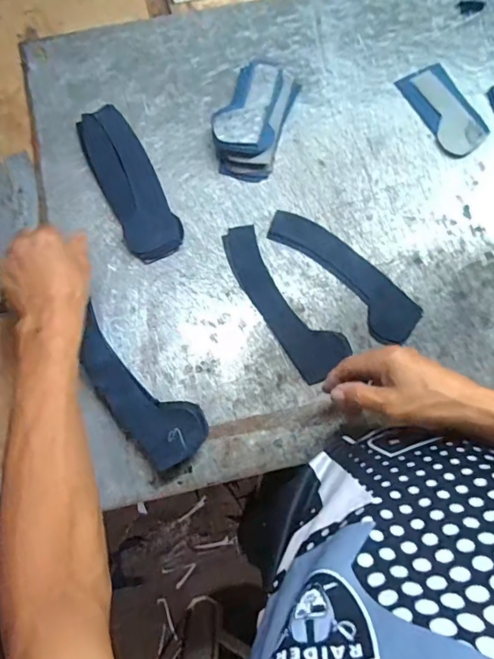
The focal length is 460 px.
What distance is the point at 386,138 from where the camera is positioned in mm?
600

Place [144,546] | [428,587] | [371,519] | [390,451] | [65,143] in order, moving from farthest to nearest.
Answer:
[144,546]
[65,143]
[390,451]
[371,519]
[428,587]

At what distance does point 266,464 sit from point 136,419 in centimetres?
15.0

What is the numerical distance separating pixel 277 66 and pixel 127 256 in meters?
0.309

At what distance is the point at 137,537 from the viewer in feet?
4.313

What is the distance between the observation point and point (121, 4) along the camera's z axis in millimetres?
658

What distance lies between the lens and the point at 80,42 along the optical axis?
2.074 feet

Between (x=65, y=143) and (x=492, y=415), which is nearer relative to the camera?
(x=492, y=415)

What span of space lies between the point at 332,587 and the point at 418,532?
0.069 metres

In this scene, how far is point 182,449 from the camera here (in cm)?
47.9

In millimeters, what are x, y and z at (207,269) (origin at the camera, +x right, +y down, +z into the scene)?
(-48, -72, 557)

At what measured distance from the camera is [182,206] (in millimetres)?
576

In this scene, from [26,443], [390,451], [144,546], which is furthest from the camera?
[144,546]

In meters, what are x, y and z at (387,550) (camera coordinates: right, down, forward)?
(0.087, 0.138, 0.287)

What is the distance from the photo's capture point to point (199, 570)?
1290mm

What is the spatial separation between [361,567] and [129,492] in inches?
11.37

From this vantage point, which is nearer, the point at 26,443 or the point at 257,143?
the point at 26,443

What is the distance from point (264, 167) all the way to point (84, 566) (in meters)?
0.467

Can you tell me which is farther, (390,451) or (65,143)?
(65,143)

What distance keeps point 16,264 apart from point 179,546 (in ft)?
3.635

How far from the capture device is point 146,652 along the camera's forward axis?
4.109 ft

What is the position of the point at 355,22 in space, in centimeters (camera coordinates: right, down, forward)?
(15.1, -42.9, 64.3)

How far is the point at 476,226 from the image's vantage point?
567 mm
